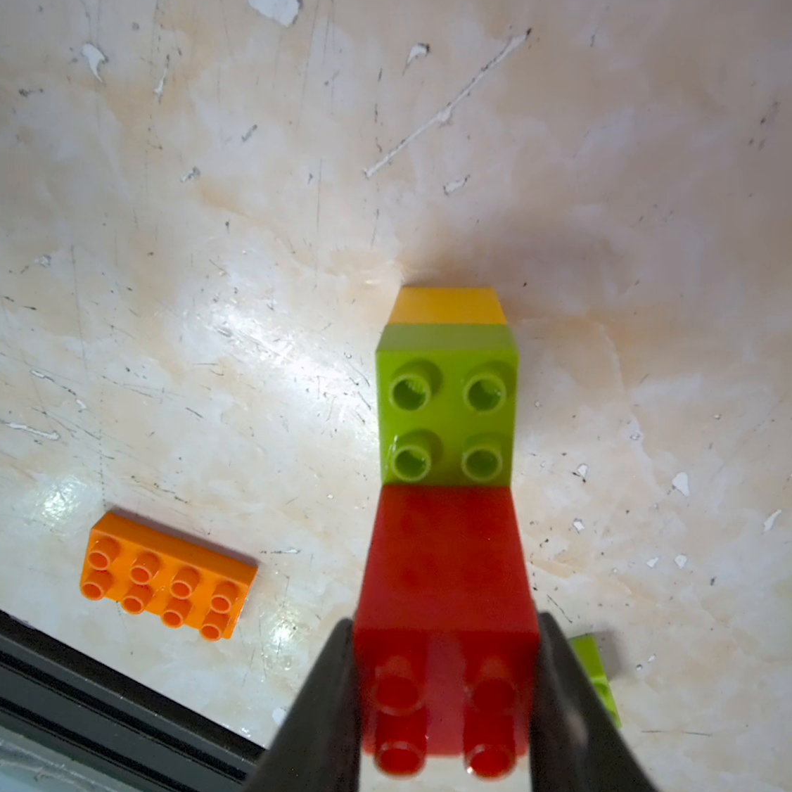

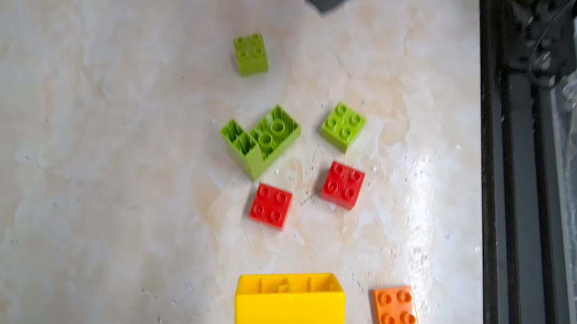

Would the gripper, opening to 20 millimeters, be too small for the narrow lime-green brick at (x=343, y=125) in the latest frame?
Yes.
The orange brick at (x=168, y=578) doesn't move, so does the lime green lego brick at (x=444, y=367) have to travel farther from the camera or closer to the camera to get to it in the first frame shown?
Farther.
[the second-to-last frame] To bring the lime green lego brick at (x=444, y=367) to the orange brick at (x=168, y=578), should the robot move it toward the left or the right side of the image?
Left.
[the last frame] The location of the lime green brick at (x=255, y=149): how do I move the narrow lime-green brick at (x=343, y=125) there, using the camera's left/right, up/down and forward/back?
Left 79 millimeters, down 27 millimeters and back 44 millimeters.
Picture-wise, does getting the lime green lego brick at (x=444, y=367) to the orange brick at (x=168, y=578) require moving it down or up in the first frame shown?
Down.
